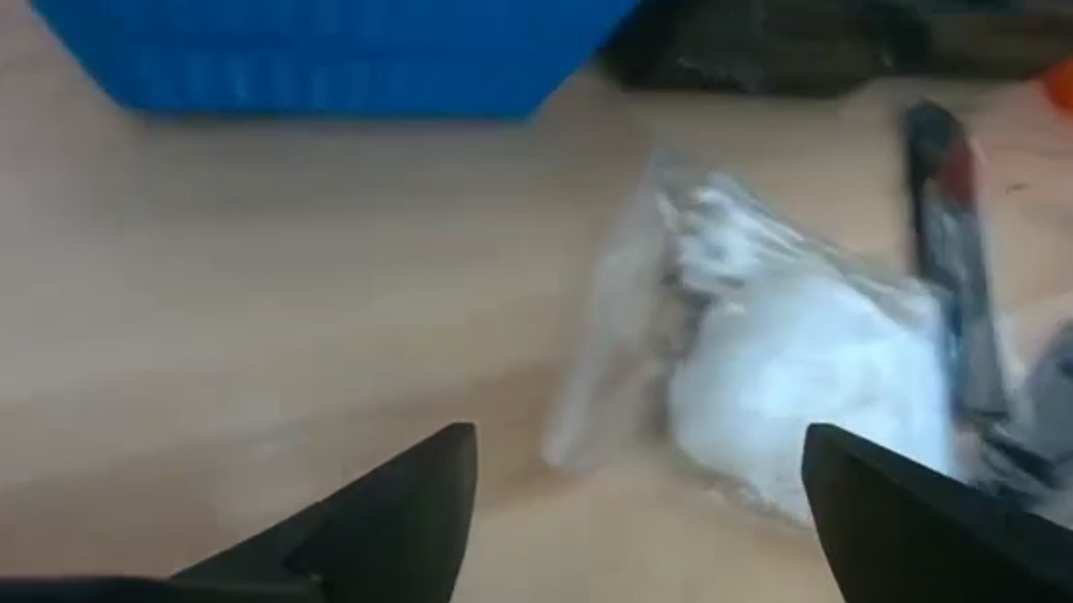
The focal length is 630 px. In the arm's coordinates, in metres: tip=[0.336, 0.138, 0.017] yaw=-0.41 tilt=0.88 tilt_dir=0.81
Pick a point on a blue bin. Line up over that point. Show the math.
Blue bin: pixel (191, 49)
Spot straight below the gripper: (590, 484)
Offset right in the picture ≈ -0.086 m
Offset up in the picture ≈ 0.063 m
Picture right, in the arm's axes = (cos(yaw), sin(yaw)) = (cos(-0.41), sin(-0.41)) = (0.917, -0.399)
Picture up, in the arm's axes = (-sin(yaw), cos(yaw)) = (0.399, 0.917)
Move = offset right × picture right + offset up × picture up = -0.086 × (0.917, -0.399) + 0.063 × (0.399, 0.917) = (-0.054, 0.092) m
New position = tip + move = (0.336, 0.138) + (-0.054, 0.092) = (0.282, 0.230) m
Length of the move = √((-0.054)² + 0.092²) = 0.107 m
Already lined up (within 0.02 m)? 0.107 ≥ 0.02, so no
